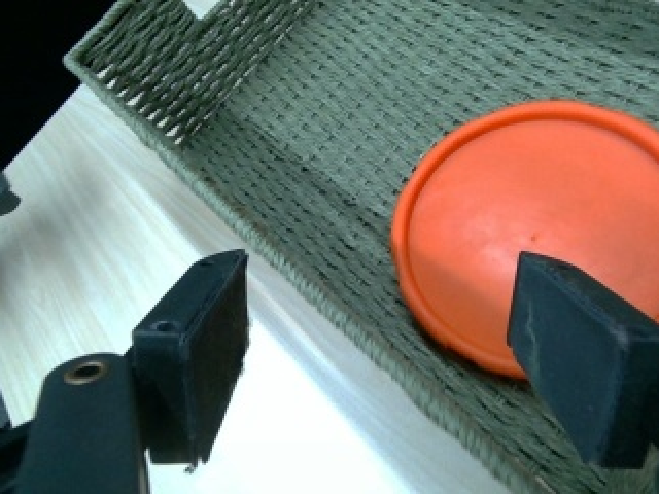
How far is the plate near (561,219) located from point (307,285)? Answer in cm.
About 14.7 cm
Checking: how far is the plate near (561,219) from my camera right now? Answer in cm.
About 22.8 cm
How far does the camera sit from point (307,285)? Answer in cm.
About 15.8 cm
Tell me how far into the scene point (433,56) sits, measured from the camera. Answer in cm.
About 32.2 cm
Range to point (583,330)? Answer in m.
About 0.076 m
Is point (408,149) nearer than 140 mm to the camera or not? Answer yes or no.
No
